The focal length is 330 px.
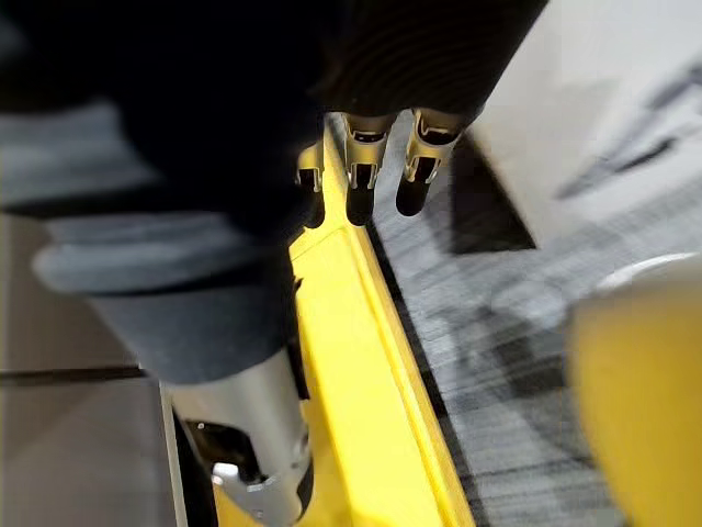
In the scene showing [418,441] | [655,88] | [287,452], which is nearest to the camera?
[287,452]

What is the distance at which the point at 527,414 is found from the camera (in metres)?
0.517

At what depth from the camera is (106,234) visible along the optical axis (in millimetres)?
53

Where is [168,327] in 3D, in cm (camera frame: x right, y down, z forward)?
(-3.1, 0.9, 6.0)

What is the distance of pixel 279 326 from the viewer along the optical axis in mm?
70

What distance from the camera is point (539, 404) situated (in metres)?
0.509

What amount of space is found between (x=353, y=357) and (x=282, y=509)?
395 millimetres

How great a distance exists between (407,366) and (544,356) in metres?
0.223

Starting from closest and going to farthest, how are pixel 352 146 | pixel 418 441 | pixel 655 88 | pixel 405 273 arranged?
1. pixel 352 146
2. pixel 655 88
3. pixel 418 441
4. pixel 405 273

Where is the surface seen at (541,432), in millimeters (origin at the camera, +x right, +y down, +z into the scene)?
(313, 239, 505)

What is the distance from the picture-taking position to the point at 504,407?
1.762 feet

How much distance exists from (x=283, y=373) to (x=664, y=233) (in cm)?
57.1

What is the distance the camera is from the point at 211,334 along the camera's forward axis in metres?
0.062

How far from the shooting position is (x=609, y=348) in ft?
0.566

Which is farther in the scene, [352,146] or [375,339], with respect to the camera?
[375,339]

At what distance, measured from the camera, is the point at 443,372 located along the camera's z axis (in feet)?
1.968

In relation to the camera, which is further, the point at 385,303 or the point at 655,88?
the point at 385,303

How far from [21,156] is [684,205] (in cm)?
61.4

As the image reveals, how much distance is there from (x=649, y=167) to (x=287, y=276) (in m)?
0.432

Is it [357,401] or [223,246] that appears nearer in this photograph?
[223,246]

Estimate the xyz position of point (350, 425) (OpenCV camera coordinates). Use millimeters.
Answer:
(17, 212, 471)

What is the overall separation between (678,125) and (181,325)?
1.318 feet

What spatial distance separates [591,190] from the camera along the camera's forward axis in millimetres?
344
